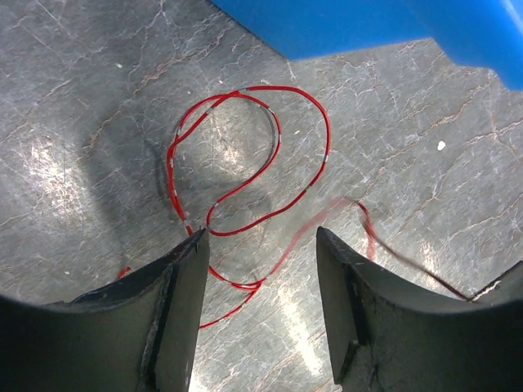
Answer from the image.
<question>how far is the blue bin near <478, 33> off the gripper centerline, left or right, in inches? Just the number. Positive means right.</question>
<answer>1.7</answer>
